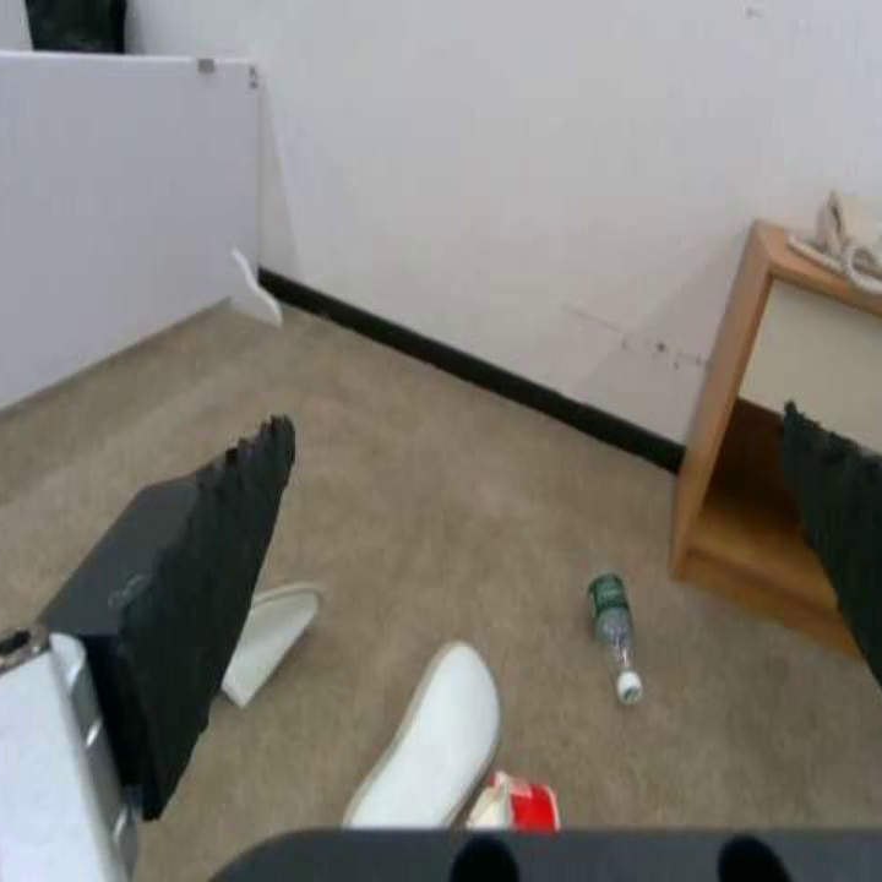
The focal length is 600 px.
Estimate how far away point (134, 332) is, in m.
1.17
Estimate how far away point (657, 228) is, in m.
1.18
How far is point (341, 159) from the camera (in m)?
1.35
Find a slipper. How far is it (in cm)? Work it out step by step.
Position in the image: (429, 735)
Opposite edges: (397, 729), (482, 779)
Span in the image = sqrt((482 - 397)^2 + (779 - 729)^2) = 99 px
Physical span: about 10.8 cm
Depth = focal length * physical span / span in the image = 600 * 10.8 / 99 = 65.5 cm
